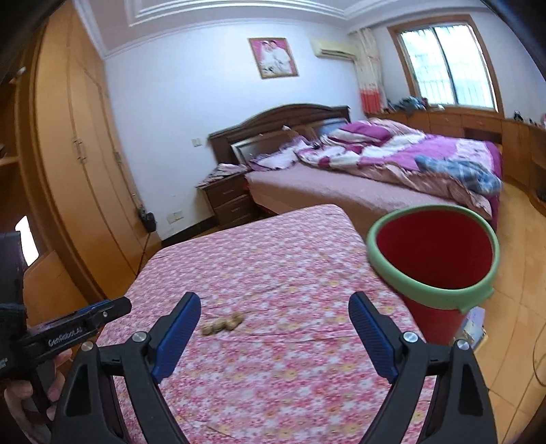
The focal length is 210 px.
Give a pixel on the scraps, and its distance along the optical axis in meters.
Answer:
(221, 324), 0.273 meters

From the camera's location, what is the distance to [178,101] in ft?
5.635

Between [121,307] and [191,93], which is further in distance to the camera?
[191,93]

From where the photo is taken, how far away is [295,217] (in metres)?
0.536

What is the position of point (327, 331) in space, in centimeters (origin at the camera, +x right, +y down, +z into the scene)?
(6.3, 11.1, 22.5)

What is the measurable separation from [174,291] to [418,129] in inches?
130.21

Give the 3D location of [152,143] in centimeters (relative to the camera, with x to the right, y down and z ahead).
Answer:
(-125.4, -96.7, 175.2)

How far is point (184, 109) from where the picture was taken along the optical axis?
70.00 inches

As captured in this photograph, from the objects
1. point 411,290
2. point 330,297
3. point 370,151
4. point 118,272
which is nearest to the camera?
point 411,290

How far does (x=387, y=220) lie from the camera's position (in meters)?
0.362

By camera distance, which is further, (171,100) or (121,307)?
(171,100)

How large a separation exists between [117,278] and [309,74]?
310.5 centimetres

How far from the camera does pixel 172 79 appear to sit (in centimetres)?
158.5

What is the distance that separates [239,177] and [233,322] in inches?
72.32

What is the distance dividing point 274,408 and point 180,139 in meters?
2.317

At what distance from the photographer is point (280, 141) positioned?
2246mm

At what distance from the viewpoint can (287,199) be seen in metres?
1.405

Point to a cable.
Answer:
(534, 365)

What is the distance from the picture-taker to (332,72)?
235.7cm
